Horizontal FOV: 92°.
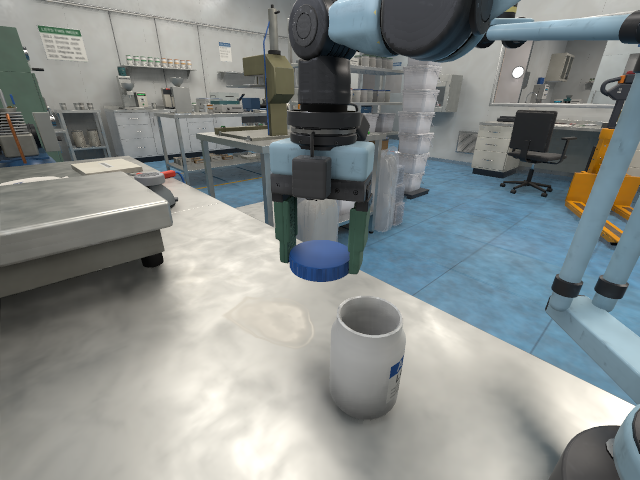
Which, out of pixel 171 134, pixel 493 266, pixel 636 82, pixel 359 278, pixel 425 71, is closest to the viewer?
pixel 636 82

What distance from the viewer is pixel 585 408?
0.314 m

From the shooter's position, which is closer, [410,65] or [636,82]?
[636,82]

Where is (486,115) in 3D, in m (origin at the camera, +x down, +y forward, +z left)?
(-1.985, 4.912, -2.655)

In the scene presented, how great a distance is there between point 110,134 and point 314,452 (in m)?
6.612

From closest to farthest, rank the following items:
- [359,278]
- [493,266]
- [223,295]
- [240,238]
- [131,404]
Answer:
1. [131,404]
2. [223,295]
3. [359,278]
4. [240,238]
5. [493,266]

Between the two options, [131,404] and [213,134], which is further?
[213,134]

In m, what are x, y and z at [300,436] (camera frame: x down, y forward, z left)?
(0.182, 0.285, 0.018)

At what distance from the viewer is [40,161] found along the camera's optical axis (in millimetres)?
1905

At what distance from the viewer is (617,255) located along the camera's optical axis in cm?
30.0

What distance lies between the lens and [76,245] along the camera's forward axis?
0.457m

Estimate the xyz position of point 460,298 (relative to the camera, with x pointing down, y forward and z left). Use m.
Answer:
(0.333, 1.754, -0.800)

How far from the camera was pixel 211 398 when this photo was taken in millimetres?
320

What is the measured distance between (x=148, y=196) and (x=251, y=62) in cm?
157.1

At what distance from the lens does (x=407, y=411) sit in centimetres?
30.9

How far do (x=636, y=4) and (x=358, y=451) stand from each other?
18.316 feet

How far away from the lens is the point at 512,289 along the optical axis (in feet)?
6.044

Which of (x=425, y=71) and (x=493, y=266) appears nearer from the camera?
(x=493, y=266)

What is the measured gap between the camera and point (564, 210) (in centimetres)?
318.9

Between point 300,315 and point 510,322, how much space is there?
60.39 inches

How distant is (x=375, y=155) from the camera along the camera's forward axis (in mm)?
2335

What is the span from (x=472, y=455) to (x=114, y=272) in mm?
588

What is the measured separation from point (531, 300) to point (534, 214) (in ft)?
5.681
